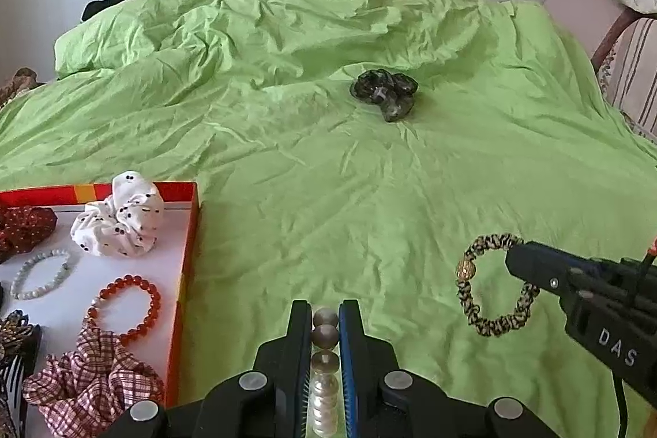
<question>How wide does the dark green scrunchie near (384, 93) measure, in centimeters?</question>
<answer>9.0 centimeters</answer>
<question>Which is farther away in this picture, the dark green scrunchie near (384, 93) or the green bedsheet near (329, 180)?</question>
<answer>The dark green scrunchie</answer>
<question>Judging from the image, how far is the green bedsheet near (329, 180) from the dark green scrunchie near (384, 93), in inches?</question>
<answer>7.4 inches</answer>
